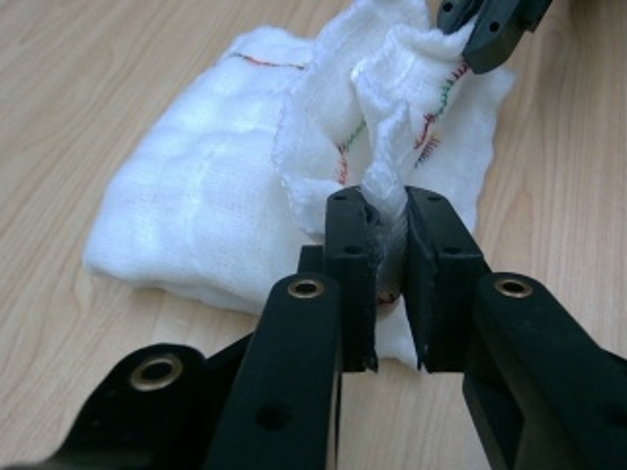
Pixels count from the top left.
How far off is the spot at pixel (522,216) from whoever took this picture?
16.1 cm.
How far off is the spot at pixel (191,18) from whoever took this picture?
26.3 cm.
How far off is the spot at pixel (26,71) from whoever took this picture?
25.8 cm.
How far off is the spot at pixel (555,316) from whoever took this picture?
6.3 cm.
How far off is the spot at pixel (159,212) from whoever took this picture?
15.0 cm.
